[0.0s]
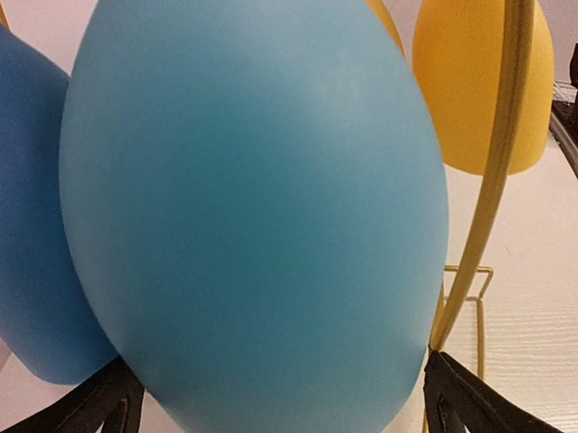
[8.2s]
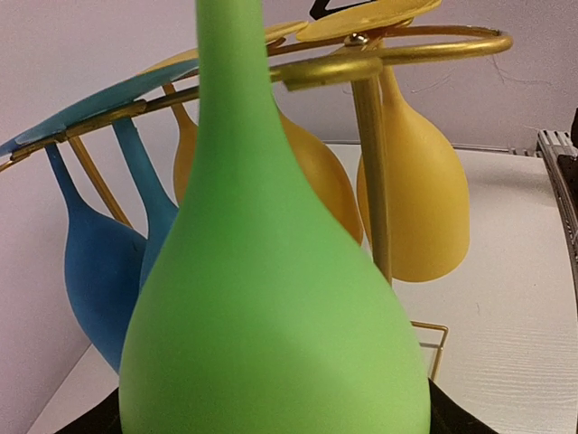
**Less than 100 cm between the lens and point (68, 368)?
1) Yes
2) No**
1) Yes

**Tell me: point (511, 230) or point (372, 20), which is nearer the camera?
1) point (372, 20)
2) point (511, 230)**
1) point (372, 20)

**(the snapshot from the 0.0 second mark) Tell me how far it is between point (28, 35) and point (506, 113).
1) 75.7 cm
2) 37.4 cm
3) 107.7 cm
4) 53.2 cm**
4) 53.2 cm

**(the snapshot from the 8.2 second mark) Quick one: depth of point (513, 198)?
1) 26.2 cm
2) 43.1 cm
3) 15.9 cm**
2) 43.1 cm

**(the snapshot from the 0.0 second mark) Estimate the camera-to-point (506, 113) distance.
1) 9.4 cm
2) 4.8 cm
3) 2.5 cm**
1) 9.4 cm

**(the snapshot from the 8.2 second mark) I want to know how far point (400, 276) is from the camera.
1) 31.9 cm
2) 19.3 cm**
2) 19.3 cm

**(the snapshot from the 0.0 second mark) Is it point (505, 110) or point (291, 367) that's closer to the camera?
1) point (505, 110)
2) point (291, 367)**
2) point (291, 367)

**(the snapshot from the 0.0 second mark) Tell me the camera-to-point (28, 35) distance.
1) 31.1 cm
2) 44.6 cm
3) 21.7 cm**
1) 31.1 cm

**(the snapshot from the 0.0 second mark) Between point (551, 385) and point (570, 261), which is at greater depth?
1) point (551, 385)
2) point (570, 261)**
2) point (570, 261)

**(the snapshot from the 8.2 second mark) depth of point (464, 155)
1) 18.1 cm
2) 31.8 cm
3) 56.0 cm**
3) 56.0 cm

